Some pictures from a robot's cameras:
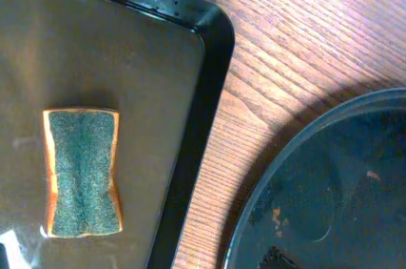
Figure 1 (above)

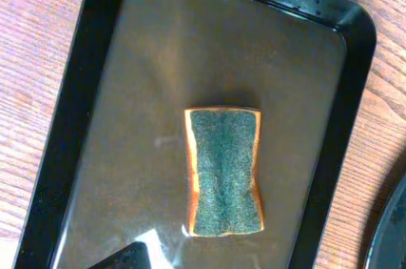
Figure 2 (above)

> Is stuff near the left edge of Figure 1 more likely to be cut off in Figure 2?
No
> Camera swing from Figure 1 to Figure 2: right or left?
Left
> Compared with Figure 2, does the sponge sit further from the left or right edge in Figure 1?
Right
